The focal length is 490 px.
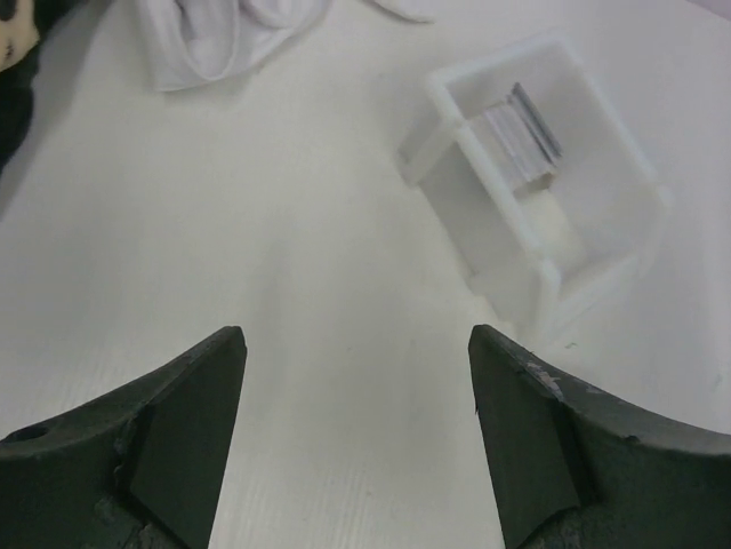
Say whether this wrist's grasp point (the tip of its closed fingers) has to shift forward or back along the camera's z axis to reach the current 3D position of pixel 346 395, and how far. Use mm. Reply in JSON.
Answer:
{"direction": "forward", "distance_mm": 152}

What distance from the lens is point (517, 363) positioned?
4.33 inches

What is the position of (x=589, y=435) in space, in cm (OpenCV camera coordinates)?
(3.4, 2.4, 7.4)

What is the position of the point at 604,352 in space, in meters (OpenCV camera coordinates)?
(0.176, 0.058, 0.362)

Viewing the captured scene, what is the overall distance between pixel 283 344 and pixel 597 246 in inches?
9.80

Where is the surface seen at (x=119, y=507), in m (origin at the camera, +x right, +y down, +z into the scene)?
(-0.037, 0.035, 0.073)

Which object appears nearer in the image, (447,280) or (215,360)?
(215,360)

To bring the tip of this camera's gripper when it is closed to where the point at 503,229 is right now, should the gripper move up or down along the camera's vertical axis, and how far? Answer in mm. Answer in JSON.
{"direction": "up", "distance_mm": 46}

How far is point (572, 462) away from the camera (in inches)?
3.10

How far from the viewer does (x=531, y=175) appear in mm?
298

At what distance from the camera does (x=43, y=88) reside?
29.9 centimetres

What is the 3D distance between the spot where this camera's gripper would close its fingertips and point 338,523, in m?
0.18

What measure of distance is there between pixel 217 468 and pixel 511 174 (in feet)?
0.78

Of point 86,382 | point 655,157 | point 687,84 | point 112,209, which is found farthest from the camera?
point 687,84

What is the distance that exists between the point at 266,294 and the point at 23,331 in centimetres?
13.1

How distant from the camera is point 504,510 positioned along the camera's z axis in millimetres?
117

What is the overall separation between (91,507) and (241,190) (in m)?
0.27

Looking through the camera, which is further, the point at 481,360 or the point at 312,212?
the point at 312,212

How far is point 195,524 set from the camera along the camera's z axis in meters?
0.10

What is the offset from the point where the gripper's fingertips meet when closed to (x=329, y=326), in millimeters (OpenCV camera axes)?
(-20, 14, 161)

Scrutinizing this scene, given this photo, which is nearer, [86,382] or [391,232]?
[86,382]

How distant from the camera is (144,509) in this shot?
8.1 cm

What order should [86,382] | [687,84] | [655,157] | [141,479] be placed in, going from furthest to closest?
[687,84] > [655,157] > [86,382] > [141,479]

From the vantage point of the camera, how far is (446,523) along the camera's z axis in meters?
0.30

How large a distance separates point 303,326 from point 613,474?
0.818 ft

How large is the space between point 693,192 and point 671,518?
46.4 centimetres

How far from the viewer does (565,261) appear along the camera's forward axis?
374 mm
